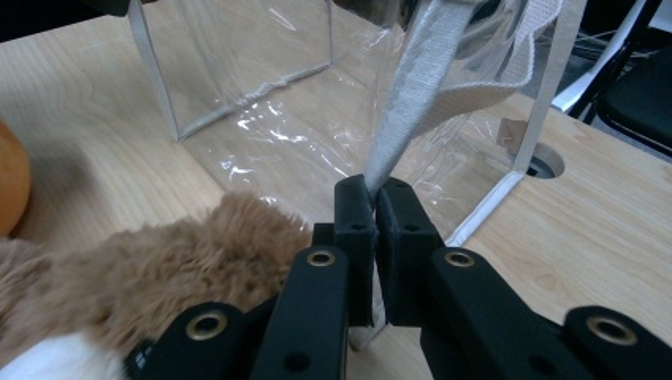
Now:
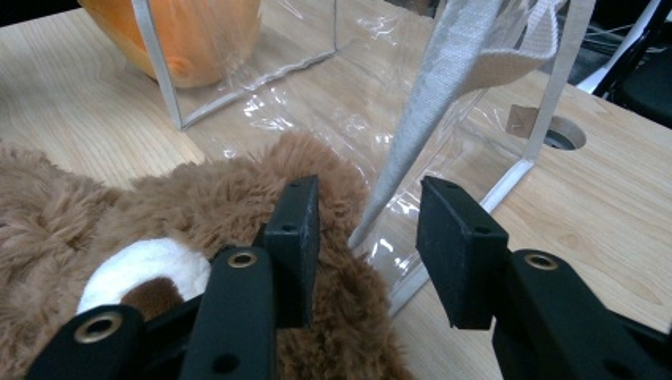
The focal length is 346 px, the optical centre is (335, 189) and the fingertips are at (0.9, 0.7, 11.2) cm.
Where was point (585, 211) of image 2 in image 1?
[564, 247]
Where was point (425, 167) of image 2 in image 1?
[417, 177]
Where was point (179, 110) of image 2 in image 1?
[176, 121]
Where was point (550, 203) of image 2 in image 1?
[527, 239]
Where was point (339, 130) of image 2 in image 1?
[331, 141]
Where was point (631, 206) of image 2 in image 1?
[610, 240]
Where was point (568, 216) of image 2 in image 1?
[546, 253]
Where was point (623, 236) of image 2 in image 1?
[602, 275]
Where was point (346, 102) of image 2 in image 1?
[339, 113]
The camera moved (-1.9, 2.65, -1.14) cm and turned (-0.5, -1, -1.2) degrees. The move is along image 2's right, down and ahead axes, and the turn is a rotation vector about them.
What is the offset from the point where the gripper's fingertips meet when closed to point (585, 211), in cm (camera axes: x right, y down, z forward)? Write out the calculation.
In image 1: (564, 247)
Lens distortion: small
With the camera's turn undone = (564, 247) rotated by (0.5, 1, 1.2) degrees = (571, 249)
Disparity in y = 249 - 211 = 38 px
Pixels from centre = 249 - 189 = 60 px
Depth = (focal length × move down - pixels from centre × move ahead) / disparity = (346 × 2.65 - 60 × (-1.14)) / 38 = (916.9 - (-68.4)) / 38 = 985.3 / 38 = 25.9 cm
Right of the camera ≈ 19.0 cm
Down from the camera ≈ 1.7 cm
From the fingertips = (right, down, depth) - fingertips = (19.0, 1.7, 25.9) - (0.9, 0.7, 11.2) = (18.1, 1.0, 14.7) cm
Between the fingers? no
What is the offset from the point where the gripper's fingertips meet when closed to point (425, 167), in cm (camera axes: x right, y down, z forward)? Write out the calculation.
In image 1: (417, 177)
Lens distortion: small
With the camera's turn undone = (417, 177) rotated by (0.5, 1, 1.2) degrees = (424, 176)
Disparity in y = 176 - 167 = 9 px, too small to triangulate
Depth by eye ≈ 28.5 cm
Right of the camera = (x - centre x) × depth / focal length = (425 - 335) × 28.5 / 346 = 7.4 cm
Down from the camera = (y - centre y) × depth / focal length = (167 - 189) × 28.5 / 346 = -1.8 cm
From the fingertips = (right, down, depth) - fingertips = (7.4, -1.8, 28.5) - (0.9, 0.7, 11.2) = (6.5, -2.5, 17.3) cm
Between the fingers? no
